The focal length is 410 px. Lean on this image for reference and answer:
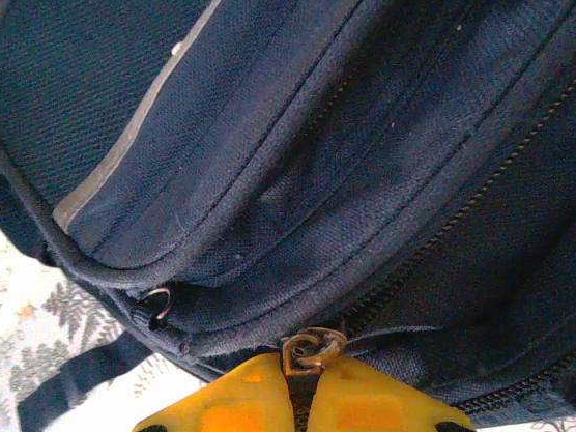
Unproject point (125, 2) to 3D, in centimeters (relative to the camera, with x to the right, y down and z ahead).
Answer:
(-5.2, -6.9, 13.1)

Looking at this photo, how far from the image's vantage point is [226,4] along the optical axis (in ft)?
0.33

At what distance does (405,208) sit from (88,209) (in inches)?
3.35

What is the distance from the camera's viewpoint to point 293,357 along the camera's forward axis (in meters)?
0.08

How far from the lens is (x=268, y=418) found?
0.212 feet

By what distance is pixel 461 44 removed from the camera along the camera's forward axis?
0.246ft

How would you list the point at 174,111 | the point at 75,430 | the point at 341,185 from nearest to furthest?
the point at 341,185, the point at 174,111, the point at 75,430

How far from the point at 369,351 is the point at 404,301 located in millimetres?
20

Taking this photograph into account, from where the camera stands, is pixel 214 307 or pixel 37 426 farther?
pixel 37 426

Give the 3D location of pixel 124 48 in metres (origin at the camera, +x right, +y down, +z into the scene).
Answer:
(-0.049, -0.050, 0.122)

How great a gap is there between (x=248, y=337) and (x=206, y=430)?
0.074 feet

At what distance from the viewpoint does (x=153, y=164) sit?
10.4 centimetres

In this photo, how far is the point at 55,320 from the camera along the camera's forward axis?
10.44 inches

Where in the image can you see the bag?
(303, 133)

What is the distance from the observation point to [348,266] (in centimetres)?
7.8

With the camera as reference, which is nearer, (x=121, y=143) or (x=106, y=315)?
(x=121, y=143)

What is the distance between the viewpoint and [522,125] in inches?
2.77
